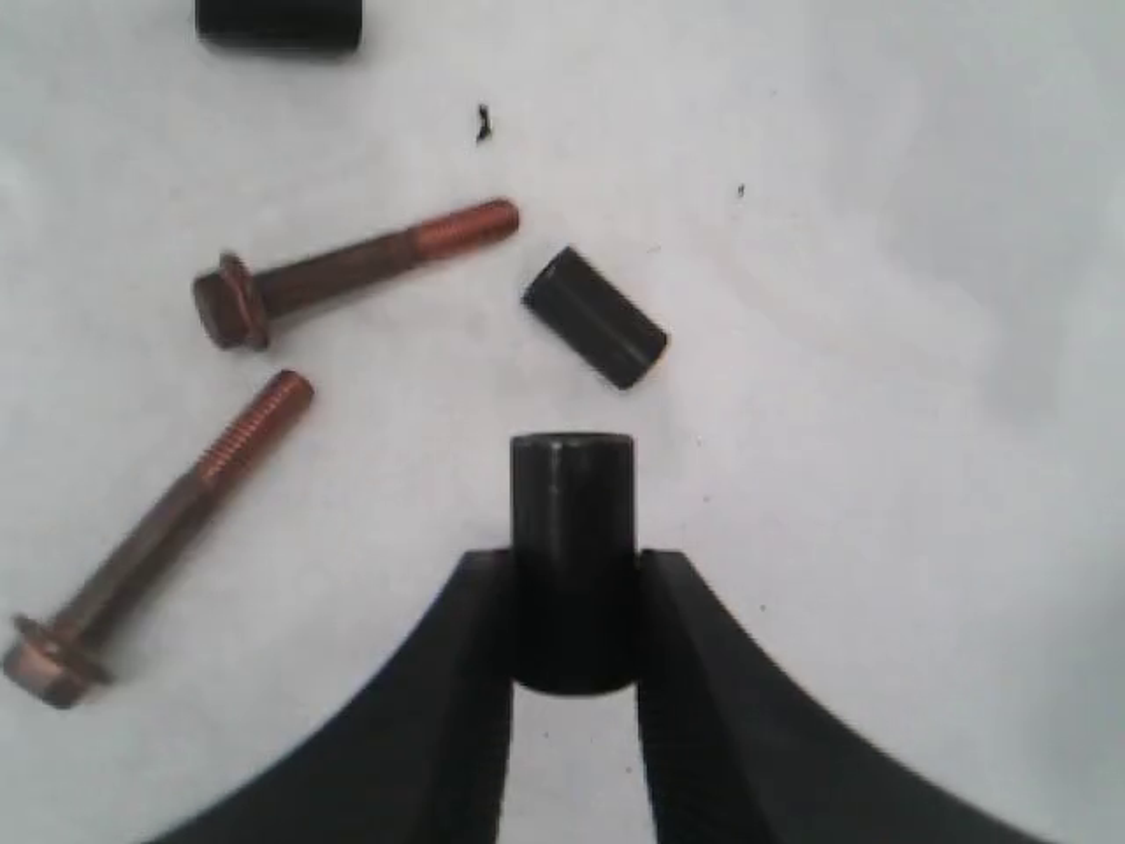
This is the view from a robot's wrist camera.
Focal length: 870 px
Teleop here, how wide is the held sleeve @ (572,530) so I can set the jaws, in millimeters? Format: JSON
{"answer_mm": 15}
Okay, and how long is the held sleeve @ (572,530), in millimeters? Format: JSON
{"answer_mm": 32}
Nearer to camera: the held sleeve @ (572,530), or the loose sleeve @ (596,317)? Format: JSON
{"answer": "held sleeve"}
